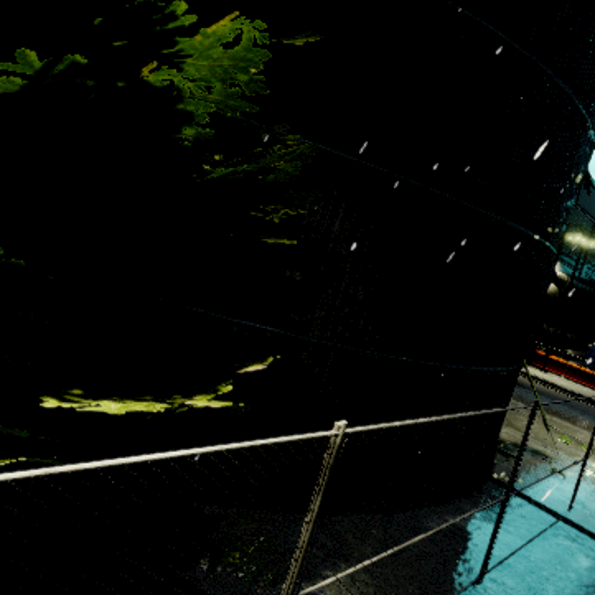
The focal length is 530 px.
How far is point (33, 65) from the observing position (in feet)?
10.3

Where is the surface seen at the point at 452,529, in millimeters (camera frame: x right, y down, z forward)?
(3076, 4449, 10342)

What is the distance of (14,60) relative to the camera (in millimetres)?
4090

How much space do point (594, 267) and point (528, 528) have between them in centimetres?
4071

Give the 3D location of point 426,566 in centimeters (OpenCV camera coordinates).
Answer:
(219, 438, 892)

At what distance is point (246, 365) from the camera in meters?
5.08

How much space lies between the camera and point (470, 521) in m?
10.9

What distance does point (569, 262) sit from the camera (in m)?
39.7

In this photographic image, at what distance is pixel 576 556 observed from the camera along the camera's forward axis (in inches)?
417

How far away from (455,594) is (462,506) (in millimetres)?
3487

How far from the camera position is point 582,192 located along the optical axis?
37.4 metres

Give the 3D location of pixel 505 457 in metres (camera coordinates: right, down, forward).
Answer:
(6.27, 4.70, 15.48)

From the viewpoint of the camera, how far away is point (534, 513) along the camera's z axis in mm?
12114

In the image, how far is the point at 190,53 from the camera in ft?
13.4
